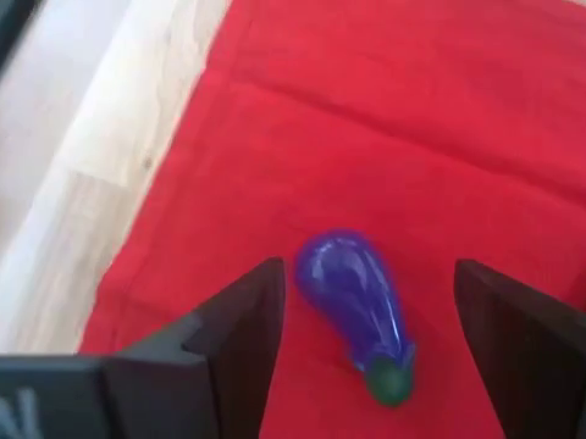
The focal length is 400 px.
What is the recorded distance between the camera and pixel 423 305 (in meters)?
0.177

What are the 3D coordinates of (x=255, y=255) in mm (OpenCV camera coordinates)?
(-17, 17, 188)

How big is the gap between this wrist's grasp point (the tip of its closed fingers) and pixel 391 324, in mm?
54

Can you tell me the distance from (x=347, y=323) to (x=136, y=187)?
0.123 metres

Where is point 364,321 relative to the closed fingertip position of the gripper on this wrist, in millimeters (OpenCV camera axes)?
(9, 22, 46)

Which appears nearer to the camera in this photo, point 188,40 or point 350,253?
point 350,253

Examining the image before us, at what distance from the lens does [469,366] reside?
0.170 metres

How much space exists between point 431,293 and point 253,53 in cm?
14.8

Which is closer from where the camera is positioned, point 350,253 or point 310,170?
point 350,253

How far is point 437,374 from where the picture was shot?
0.559 ft

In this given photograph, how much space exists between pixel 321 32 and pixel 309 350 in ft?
0.518

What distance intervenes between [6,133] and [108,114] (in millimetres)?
52

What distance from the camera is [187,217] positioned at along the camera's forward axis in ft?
0.638

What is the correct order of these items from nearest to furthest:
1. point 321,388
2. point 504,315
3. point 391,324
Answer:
1. point 504,315
2. point 391,324
3. point 321,388

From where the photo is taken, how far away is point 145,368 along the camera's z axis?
0.044m

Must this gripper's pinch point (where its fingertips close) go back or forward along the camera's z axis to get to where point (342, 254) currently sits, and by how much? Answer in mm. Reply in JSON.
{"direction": "forward", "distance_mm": 47}

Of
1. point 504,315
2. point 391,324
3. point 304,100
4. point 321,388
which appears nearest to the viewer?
point 504,315

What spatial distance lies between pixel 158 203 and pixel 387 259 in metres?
0.113

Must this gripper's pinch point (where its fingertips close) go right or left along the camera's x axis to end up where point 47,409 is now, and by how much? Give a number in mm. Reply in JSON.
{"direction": "left", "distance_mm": 42}

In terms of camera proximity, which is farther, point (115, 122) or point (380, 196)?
point (115, 122)

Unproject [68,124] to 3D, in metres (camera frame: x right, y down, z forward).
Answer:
(-0.114, -0.048, 0.210)

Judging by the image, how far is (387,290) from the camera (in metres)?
0.154

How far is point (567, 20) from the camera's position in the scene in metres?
0.193

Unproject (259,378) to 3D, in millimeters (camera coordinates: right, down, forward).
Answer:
(-7, 35, 87)

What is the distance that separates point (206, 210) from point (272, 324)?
10.9 centimetres

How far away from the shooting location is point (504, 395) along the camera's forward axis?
71mm

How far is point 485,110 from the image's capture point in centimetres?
18.9
